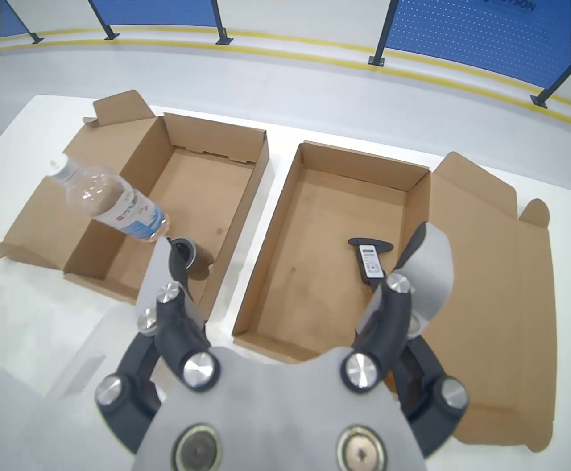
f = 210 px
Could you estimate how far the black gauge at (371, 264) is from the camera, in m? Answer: About 0.315 m from the camera.
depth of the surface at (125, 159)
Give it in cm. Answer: The camera is 36.1 cm from the surface at (125, 159).
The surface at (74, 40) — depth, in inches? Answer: 88.5 in.
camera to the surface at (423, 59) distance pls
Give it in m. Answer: It's about 1.718 m away.
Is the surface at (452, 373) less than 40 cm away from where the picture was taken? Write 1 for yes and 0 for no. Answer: 1
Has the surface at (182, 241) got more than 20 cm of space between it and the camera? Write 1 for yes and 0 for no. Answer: 1
